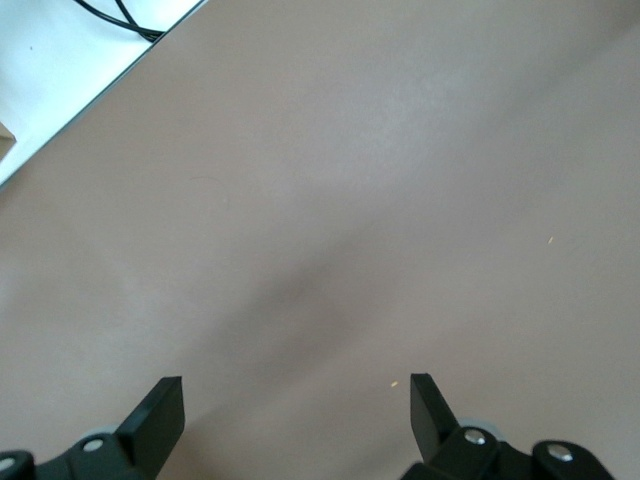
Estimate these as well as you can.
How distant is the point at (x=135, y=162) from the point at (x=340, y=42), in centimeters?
About 26.8 centimeters apart.
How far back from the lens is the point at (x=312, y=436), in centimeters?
Close to 48.1 centimeters.
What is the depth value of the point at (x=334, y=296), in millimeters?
Looks like 453 millimeters.
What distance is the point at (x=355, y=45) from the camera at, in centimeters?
Estimated at 41.1 centimeters.
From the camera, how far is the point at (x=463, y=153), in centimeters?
Its depth is about 41.9 centimeters.
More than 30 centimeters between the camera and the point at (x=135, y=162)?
Yes
